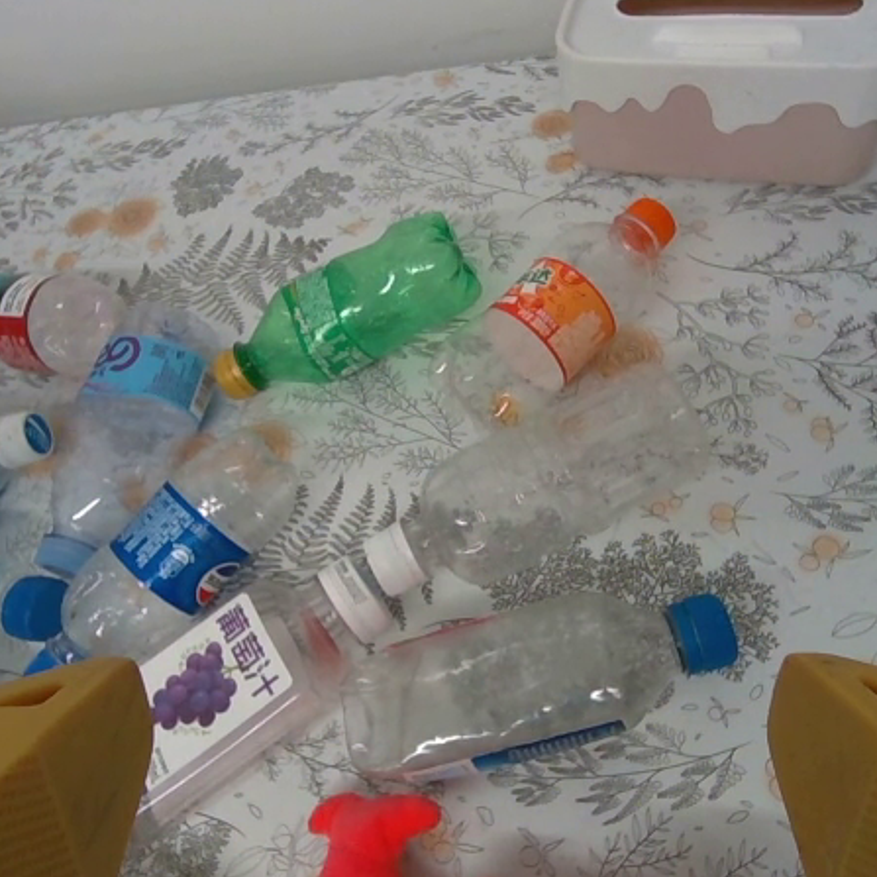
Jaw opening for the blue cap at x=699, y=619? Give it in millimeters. 23 millimeters.
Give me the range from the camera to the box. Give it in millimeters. 404 millimeters.
